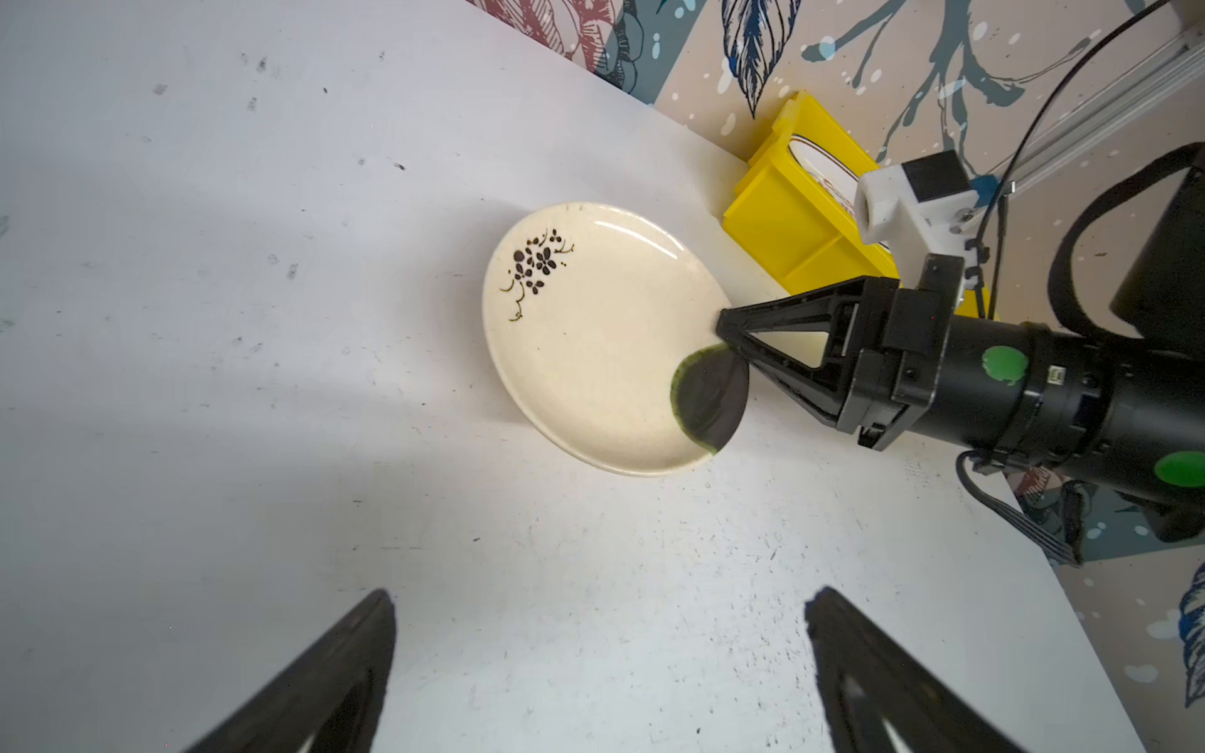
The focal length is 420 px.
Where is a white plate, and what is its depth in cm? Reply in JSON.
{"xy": [600, 299], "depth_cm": 23.5}
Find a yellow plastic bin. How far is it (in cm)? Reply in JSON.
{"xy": [788, 218], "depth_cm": 44.3}
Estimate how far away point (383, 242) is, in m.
0.259
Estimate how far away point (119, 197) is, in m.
0.198
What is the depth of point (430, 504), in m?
0.208
